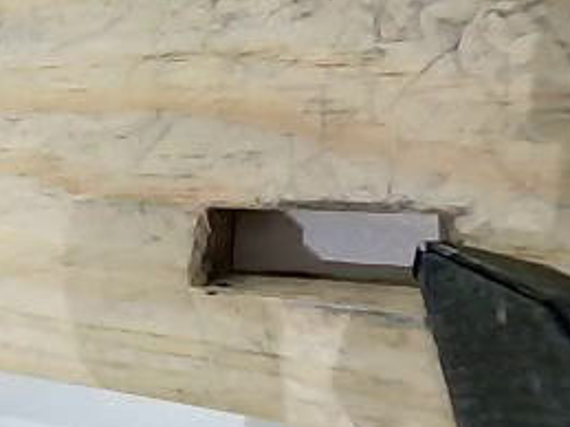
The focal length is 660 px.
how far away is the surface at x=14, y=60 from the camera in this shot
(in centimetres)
~12.8 cm

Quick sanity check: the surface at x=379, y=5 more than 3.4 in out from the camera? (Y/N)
Y

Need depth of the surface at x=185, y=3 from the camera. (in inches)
~4.7 in

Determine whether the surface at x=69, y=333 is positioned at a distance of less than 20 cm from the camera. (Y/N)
Y

